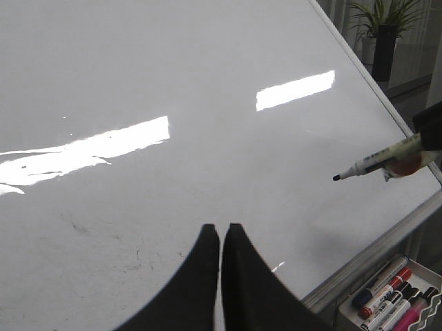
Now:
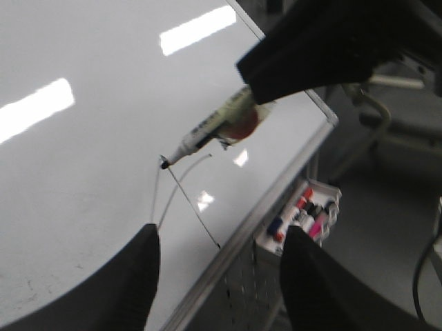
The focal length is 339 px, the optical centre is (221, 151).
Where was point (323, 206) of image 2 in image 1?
[423, 291]
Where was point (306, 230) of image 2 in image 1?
[399, 314]
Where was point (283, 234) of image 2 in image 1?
[372, 311]
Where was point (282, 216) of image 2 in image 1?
[372, 291]
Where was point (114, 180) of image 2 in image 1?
[224, 186]
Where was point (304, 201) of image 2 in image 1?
[400, 281]
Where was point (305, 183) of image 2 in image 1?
[404, 259]
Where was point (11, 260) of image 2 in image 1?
[128, 227]
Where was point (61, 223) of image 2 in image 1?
[174, 209]
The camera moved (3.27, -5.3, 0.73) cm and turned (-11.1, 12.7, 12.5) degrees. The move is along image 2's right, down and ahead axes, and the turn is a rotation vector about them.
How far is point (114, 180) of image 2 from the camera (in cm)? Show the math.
In image 1: (224, 186)
Lens distortion: small
With the camera's turn undone = (224, 186) rotated by (11.1, -12.7, -12.5) degrees = (149, 127)
Disparity in y = 127 − 180 = -53 px
Pixels from centre = 127 − 151 = -24 px
Depth = (focal length × move down − pixels from centre × move ahead) / disparity = (339 × (-5.3) − (-24) × 0.73) / (-53) = (-1796.7 − (-17.52)) / (-53) = -1779.18 / (-53) = 33.6 cm
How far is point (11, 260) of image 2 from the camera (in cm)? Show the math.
In image 1: (128, 227)
Lens distortion: small
With the camera's turn undone = (128, 227) rotated by (11.1, -12.7, -12.5) degrees = (59, 191)
Disparity in y = 191 − 260 = -69 px
Pixels from centre = 191 − 151 = 40 px
Depth = (focal length × move down − pixels from centre × move ahead) / disparity = (339 × (-5.3) − 40 × 0.73) / (-69) = (-1796.7 − 29.2) / (-69) = -1825.9 / (-69) = 26.5 cm
